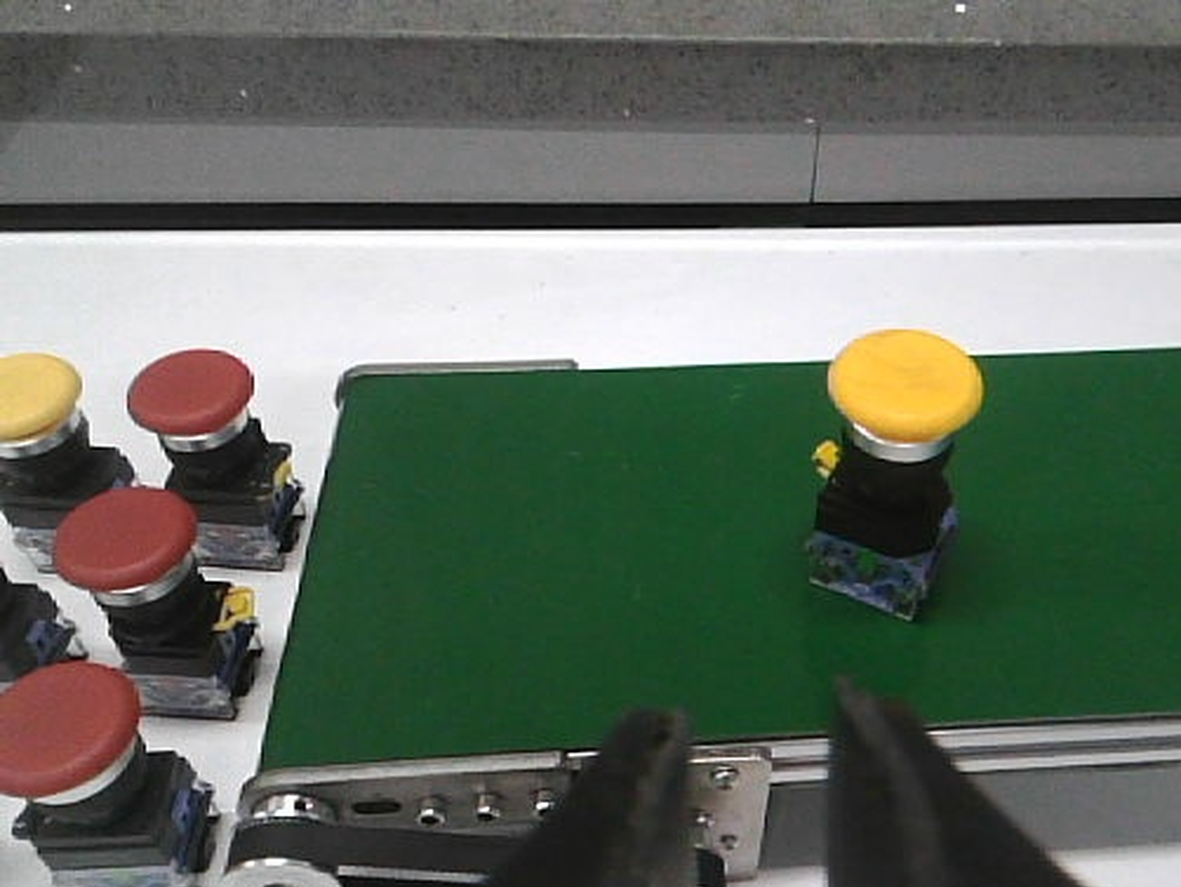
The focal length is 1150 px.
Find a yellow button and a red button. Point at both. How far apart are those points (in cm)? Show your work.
Yellow button: pixel (906, 387), depth ≈ 28.2 cm
Red button: pixel (71, 716), depth ≈ 29.0 cm
Gap across the image ≈ 22.3 cm
Depth gap = 29.0 - 28.2 = 0.8 cm
Straight-line distance = √(gap across the image² + depth gap²) = √(22.3² + 0.8²) = 22.3 cm
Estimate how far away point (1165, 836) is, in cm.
35.5
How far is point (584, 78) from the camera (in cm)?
51.4
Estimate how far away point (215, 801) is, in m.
0.357
